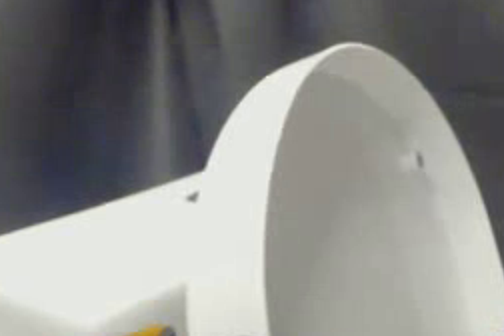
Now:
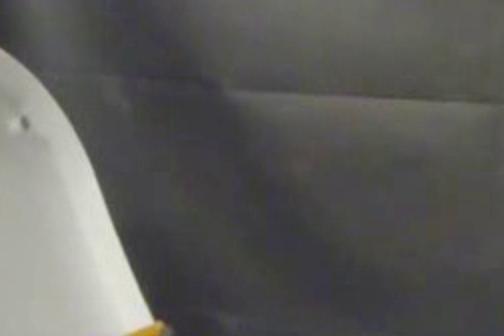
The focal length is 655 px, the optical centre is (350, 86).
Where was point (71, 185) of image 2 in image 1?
[455, 234]
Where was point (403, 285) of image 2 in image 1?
out of view
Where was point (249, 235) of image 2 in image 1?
out of view
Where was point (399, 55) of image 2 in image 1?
out of view
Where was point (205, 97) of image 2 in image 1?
out of view
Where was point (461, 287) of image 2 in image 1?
out of view
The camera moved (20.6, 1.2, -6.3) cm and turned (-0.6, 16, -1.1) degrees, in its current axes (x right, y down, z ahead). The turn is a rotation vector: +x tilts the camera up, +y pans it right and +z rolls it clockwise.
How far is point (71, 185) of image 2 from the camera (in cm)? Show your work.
Same point in image 1: (455, 234)
Lens distortion: too large to triangulate
Depth by eye ≈ 58.7 cm
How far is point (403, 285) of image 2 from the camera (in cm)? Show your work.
Same point in image 1: out of view, so can't triangulate
Depth by eye ≈ 75.4 cm
